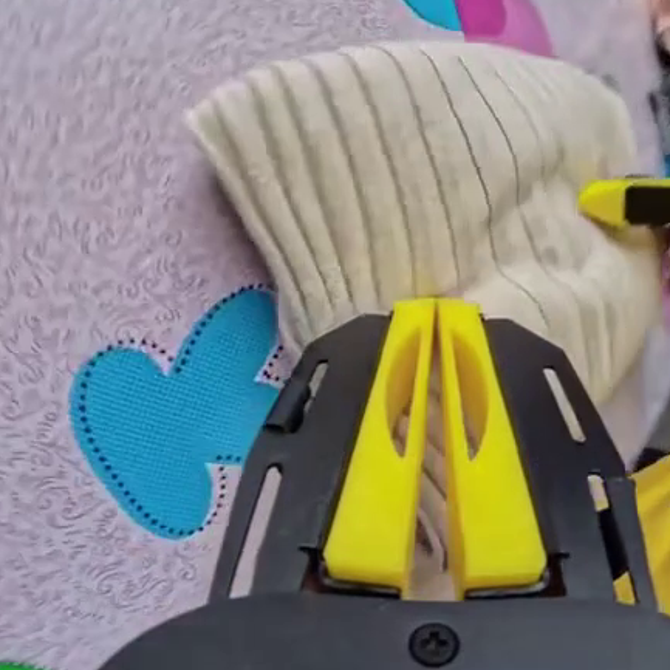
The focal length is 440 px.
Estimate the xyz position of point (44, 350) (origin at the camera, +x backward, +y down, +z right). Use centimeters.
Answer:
(-14.6, 0.7, -10.9)

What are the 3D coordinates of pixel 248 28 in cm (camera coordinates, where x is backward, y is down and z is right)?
(-18.1, -14.6, -4.8)

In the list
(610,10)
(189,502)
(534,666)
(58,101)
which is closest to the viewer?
(534,666)

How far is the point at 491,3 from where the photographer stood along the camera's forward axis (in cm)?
28.4

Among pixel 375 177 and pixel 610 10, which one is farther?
pixel 610 10

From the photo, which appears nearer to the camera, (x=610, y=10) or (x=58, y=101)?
(x=58, y=101)

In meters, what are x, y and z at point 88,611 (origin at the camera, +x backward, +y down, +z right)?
(-0.151, 0.116, -0.109)

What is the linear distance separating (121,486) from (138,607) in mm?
57

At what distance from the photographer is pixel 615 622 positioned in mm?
44

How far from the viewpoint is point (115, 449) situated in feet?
0.530

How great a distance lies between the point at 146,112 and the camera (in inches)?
6.32

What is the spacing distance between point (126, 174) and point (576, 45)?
1.596 feet

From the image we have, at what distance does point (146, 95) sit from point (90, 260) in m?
0.071

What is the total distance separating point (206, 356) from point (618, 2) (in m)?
0.793

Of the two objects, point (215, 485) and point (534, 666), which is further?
point (215, 485)

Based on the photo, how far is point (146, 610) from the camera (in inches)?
6.46

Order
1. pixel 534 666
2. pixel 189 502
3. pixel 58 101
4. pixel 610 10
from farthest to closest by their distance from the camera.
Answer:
pixel 610 10 > pixel 189 502 > pixel 58 101 > pixel 534 666

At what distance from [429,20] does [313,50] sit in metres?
0.108

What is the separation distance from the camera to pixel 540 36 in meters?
0.328

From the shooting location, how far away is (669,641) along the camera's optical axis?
0.128 feet

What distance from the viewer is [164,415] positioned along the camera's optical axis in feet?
0.569

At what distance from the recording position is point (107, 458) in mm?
160

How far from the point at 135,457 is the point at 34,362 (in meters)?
0.053
